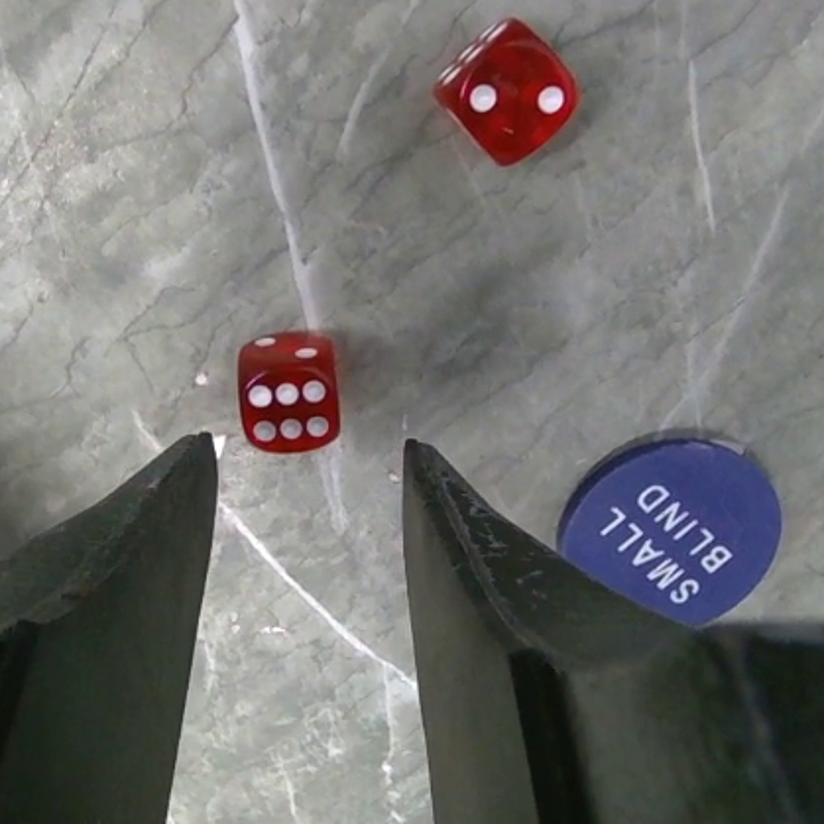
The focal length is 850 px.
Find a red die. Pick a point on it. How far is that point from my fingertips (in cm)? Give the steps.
Where the fingertips would meet: pixel (307, 457), depth ≈ 14.9 cm
Red die: pixel (508, 95), depth ≈ 13.3 cm
Ahead = object depth − fingertip depth = 13.3 − 14.9 = -1.6 cm
Right of the fingertips ≈ 3.2 cm
Down from the fingertips ≈ -5.8 cm
Straight-line distance = √(ahead² + right² + down²) = √((-1.6)² + 3.2² + (-5.8)²) = 6.8 cm
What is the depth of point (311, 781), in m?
0.20
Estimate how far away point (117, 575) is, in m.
0.09
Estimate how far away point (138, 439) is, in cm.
17.0
